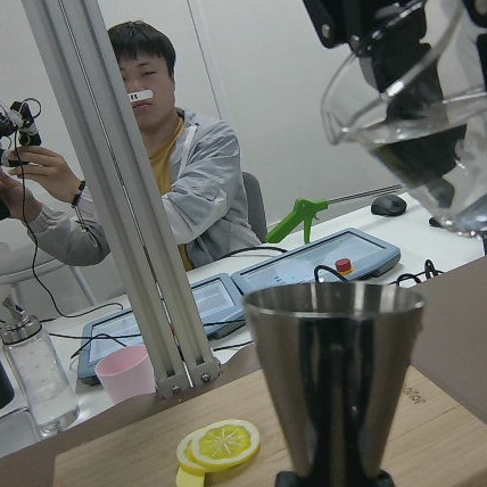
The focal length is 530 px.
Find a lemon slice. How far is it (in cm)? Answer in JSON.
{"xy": [224, 444], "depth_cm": 43.6}
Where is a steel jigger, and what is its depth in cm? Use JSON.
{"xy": [333, 341], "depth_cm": 15.9}
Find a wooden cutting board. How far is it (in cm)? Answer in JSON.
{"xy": [439, 446], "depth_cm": 39.1}
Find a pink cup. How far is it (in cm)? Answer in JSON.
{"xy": [124, 372], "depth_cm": 70.7}
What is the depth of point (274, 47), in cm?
255.8
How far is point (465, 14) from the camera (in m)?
0.14
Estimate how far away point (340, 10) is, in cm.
19.5
